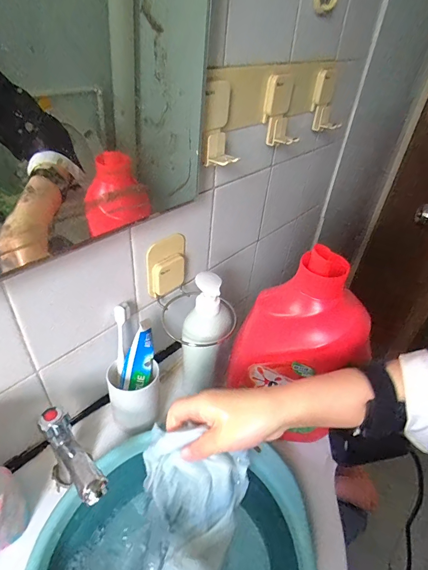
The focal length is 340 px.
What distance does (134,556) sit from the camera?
0.424 meters

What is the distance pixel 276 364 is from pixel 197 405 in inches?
5.01

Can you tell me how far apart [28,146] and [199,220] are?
0.400 metres

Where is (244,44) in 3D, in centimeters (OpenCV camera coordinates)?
(5.6, -43.5, 62.0)

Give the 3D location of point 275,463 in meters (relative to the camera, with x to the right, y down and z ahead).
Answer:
(0.080, 0.232, 0.446)

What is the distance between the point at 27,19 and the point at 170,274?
18.25 inches

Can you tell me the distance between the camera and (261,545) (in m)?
0.442

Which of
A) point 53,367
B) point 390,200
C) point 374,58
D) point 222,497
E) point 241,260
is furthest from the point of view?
point 390,200

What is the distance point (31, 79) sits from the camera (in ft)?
1.989

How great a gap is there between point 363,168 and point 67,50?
727 millimetres

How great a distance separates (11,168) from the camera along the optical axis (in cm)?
69.1

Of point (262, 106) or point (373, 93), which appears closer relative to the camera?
point (262, 106)

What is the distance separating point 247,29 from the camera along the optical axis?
589 mm

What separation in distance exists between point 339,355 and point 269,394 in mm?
127

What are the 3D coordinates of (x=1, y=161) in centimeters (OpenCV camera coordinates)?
(-42.4, -24.6, 68.4)

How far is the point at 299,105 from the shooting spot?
0.604 metres

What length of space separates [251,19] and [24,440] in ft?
2.373

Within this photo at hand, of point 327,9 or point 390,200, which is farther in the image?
point 390,200

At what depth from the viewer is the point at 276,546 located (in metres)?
0.439

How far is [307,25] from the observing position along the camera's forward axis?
21.04 inches

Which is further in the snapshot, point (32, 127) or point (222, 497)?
point (32, 127)

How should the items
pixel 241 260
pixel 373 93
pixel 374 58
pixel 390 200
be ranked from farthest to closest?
1. pixel 390 200
2. pixel 241 260
3. pixel 373 93
4. pixel 374 58

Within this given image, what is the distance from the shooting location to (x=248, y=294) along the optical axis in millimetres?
807
